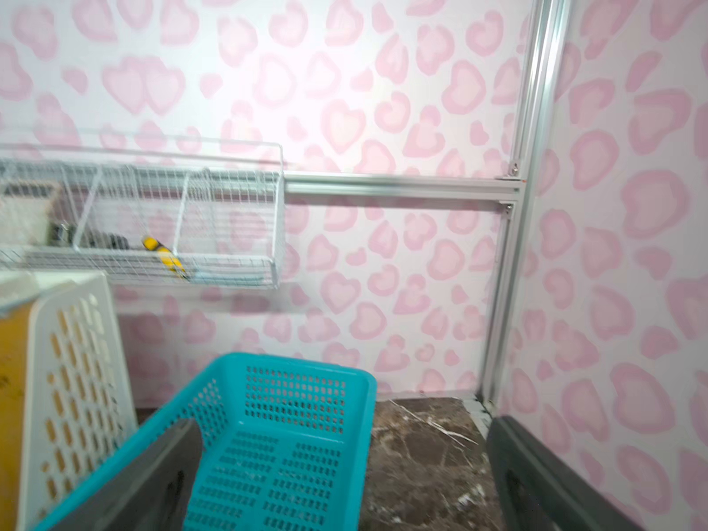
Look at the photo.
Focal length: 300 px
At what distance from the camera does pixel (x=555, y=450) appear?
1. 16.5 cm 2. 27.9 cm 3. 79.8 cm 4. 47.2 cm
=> 4
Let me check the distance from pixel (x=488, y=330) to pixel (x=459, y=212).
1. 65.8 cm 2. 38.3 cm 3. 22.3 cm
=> 3
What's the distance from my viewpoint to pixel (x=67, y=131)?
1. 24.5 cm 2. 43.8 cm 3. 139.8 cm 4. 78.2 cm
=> 2
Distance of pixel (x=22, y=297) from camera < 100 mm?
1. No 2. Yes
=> 1
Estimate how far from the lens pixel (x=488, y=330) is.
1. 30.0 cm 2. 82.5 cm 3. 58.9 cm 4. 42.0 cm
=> 3
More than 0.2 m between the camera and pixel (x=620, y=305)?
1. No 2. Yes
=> 2
